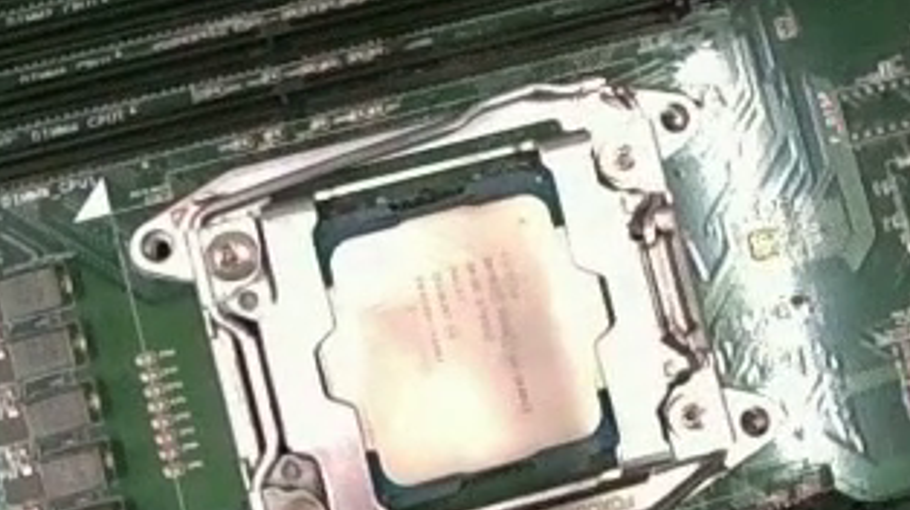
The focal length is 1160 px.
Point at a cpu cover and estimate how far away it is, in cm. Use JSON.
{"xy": [265, 354], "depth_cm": 19.4}
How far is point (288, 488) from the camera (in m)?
0.19
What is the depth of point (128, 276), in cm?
19.8
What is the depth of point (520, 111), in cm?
20.3
